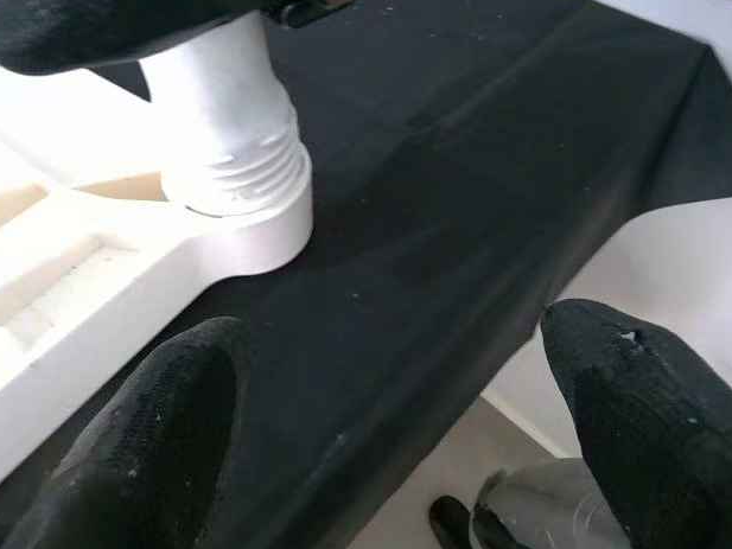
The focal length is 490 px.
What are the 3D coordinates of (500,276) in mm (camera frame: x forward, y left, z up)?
(217, -60, -1)

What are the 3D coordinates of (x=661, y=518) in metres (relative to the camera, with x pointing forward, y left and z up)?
(0.065, -0.040, -0.033)

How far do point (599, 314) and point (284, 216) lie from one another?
134 millimetres

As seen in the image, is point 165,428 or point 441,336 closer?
point 165,428

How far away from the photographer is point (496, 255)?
22.0cm

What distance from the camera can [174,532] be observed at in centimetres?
6.3

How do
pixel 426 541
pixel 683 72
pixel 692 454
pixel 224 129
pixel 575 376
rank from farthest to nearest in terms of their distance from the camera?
pixel 426 541 → pixel 683 72 → pixel 224 129 → pixel 575 376 → pixel 692 454

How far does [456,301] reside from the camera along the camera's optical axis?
20.6 cm

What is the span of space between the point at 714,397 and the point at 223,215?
164 millimetres

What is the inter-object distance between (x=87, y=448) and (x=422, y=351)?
14.4cm

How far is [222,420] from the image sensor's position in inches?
3.14

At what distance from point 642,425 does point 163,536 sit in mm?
66

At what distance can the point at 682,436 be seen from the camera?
62 mm

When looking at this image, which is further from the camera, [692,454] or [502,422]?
[502,422]

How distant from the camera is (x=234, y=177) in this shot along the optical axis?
178 millimetres

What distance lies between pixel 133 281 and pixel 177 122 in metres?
0.057

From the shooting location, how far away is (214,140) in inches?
6.68

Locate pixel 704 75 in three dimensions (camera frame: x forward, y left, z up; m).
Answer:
(0.300, -0.211, 0.125)

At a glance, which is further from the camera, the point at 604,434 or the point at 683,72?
the point at 683,72

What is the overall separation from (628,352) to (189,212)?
6.32 inches

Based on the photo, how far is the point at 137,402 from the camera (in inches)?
2.72

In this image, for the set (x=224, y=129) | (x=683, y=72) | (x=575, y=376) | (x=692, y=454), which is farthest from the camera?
(x=683, y=72)

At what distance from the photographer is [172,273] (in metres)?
0.183
